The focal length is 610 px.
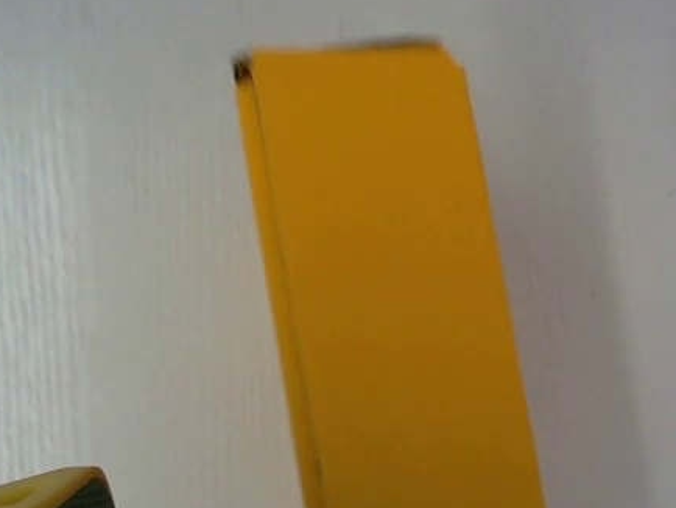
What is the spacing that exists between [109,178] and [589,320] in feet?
0.568

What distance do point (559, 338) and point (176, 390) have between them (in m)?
0.132

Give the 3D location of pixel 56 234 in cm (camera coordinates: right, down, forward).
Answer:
(-9.1, -0.6, 21.0)

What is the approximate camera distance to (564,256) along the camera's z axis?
21.3 centimetres

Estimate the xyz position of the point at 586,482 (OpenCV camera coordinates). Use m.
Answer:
(0.088, 0.081, 0.205)

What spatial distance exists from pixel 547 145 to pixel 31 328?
0.611 ft

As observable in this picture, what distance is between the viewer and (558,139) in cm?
21.7

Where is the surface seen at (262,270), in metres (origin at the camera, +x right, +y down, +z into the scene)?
(-0.025, 0.006, 0.210)

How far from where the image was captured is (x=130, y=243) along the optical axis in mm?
210

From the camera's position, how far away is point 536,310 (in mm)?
210

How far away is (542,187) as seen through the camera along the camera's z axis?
215 millimetres

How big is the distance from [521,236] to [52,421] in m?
0.168

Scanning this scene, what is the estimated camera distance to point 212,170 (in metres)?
0.213

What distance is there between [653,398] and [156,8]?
0.735 ft

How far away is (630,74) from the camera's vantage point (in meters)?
0.221

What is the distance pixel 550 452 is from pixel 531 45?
0.148m

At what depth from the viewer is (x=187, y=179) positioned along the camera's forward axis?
213mm

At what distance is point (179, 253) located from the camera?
21.0cm
